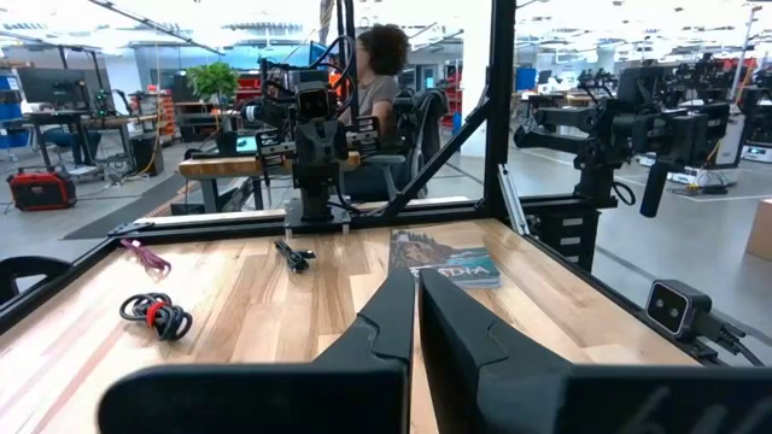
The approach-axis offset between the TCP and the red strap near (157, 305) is 0.289 metres.
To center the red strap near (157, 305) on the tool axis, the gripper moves 0.278 metres left and 0.190 metres down.
